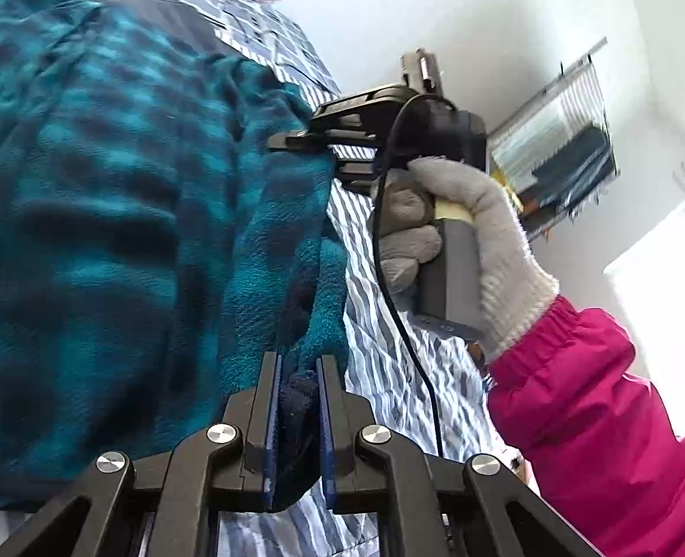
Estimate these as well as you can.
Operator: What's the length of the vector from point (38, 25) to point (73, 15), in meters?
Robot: 0.052 m.
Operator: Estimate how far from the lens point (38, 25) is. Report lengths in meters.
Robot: 0.160 m.
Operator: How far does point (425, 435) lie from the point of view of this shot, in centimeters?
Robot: 31.2 cm.
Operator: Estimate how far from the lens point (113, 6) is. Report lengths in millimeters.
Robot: 266 mm.
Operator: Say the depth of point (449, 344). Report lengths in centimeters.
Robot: 44.1 cm.
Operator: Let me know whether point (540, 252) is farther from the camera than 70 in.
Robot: Yes.
